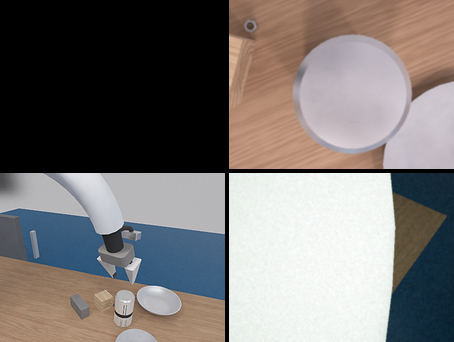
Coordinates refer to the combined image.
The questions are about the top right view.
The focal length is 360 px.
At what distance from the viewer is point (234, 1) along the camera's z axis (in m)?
0.30

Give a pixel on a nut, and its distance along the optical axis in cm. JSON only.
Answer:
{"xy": [248, 23], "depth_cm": 30.3}

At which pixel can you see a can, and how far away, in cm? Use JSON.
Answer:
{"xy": [351, 94], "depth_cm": 19.6}

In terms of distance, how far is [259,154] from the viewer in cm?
32.0

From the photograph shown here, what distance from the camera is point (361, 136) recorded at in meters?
0.20

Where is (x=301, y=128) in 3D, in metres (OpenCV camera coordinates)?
(-0.035, 0.038, 0.320)

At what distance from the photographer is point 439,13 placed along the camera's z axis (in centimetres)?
31.6

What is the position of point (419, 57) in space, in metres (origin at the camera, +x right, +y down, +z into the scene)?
(0.069, -0.024, 0.319)

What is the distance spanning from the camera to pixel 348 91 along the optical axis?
0.20 metres

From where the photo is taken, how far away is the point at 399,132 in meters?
0.31

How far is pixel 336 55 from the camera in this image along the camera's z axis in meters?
0.19

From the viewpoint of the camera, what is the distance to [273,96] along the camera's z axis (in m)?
0.32
